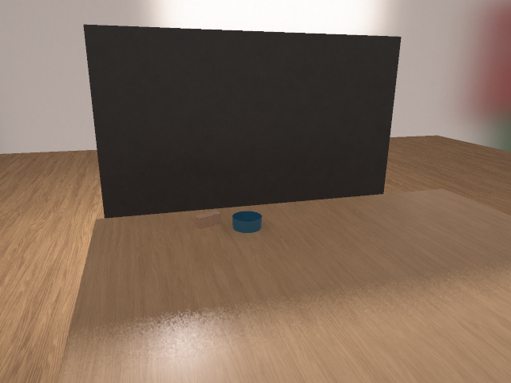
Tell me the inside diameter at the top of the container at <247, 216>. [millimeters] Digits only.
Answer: 74
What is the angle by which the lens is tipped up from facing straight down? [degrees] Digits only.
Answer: 73
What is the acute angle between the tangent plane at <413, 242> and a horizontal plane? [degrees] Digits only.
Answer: 0
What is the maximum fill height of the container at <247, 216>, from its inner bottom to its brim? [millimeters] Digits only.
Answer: 26
